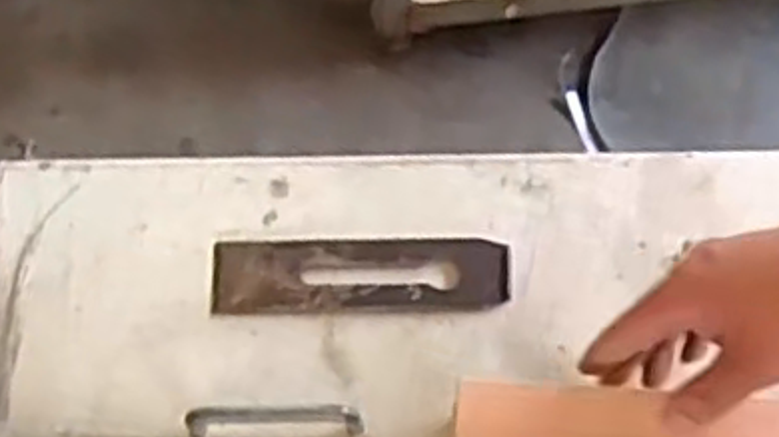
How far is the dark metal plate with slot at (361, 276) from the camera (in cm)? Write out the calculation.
Endpoints: (211, 280), (510, 274)
Actual span ~ 16.9 cm
Span in the image = sqrt((510 - 211)**2 + (280 - 274)**2) = 299 px
Focal length ~ 1180 px
Depth = focal length * actual span / span in the image = 1180 * 16.9 / 299 = 66.7 cm
